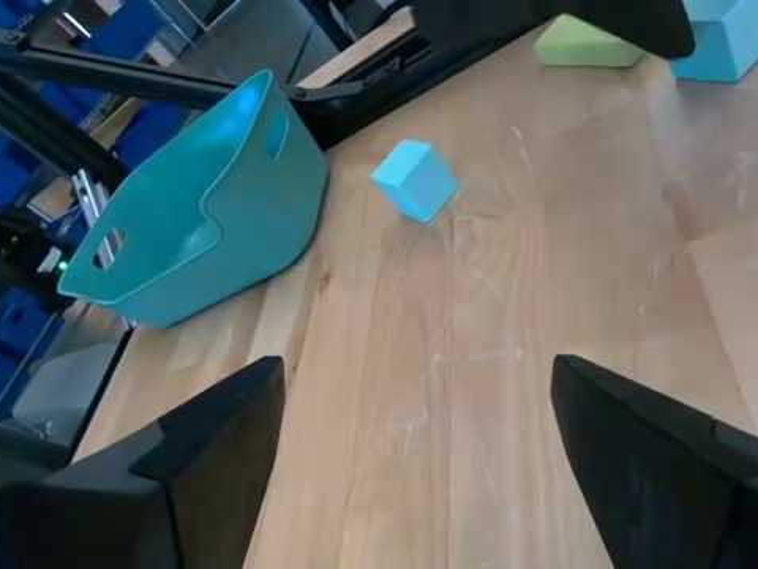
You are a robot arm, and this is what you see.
### Looking down the gripper's axis, how far ahead of the tips is the teal bin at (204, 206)?
The teal bin: 0.191 metres.

### What is the distance between the camera and the small light blue cube?
About 0.264 metres.

### What up/down adjustment of the end effector, in its own frame, centers it on the small light blue cube?
Roughly 0.016 metres up.

